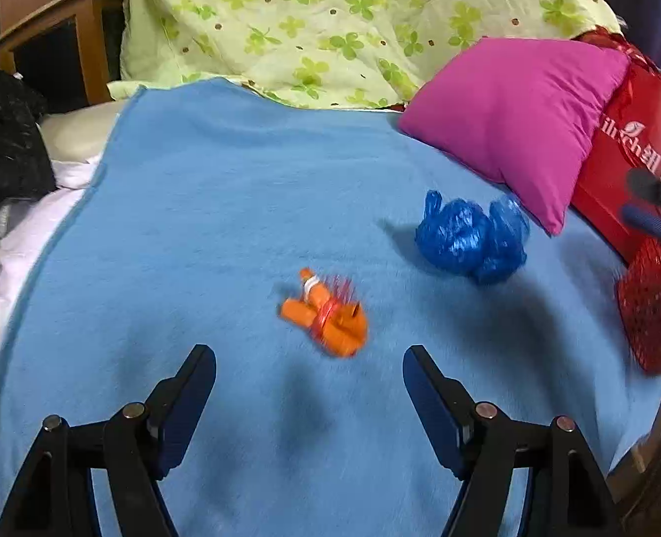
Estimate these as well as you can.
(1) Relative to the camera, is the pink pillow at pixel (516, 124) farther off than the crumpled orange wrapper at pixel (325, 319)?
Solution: Yes
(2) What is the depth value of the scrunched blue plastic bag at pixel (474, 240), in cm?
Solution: 23.0 cm
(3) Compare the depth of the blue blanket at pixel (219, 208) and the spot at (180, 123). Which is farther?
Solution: The spot at (180, 123)
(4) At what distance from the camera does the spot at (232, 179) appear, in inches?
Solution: 14.6 in
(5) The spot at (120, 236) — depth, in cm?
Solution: 28.5 cm
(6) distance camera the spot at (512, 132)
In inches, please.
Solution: 13.7 in
